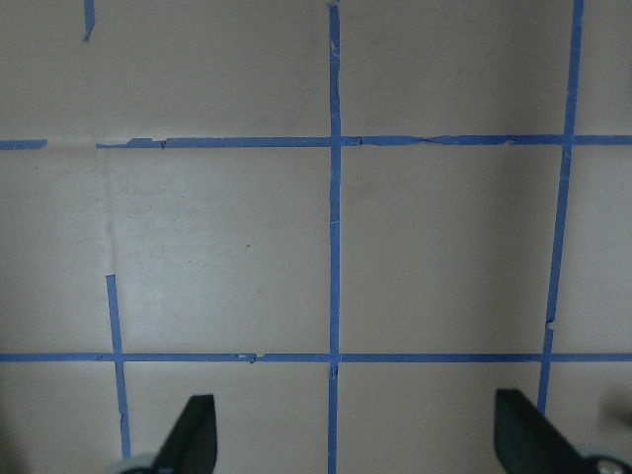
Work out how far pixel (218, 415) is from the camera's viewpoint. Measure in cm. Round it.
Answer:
About 54 centimeters.
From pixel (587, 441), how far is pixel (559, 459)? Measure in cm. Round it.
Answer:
About 53 centimeters.
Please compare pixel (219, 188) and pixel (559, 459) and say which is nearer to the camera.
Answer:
Pixel (559, 459).
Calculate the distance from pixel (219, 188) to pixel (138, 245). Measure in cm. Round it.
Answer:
About 11 centimeters.
